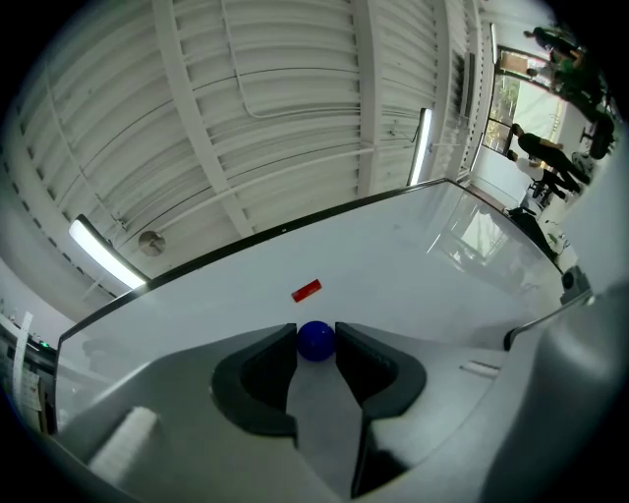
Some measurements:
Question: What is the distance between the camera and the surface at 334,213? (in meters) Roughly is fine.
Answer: around 0.22 m

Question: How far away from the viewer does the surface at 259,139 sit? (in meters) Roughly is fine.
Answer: around 0.98 m

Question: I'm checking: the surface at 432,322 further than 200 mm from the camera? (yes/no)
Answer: no

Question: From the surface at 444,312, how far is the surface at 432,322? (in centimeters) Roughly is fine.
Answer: around 2 cm

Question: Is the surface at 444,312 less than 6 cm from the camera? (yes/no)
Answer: no

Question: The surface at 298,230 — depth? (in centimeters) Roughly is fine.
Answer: around 19 cm

